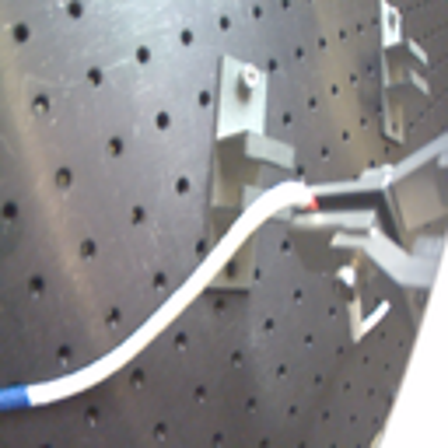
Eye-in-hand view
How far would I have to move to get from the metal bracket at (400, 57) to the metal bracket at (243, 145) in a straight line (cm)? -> ~18.6 cm
